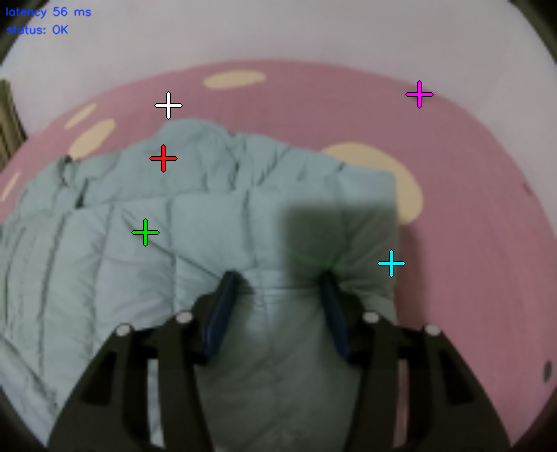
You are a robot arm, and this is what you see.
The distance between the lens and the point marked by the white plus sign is 250 millimetres.
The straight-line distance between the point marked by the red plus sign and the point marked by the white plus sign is 168 millimetres.
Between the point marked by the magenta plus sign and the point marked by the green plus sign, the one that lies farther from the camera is the point marked by the magenta plus sign.
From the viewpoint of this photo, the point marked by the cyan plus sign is 107 millimetres away.
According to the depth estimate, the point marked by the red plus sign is 155 millimetres from the camera.
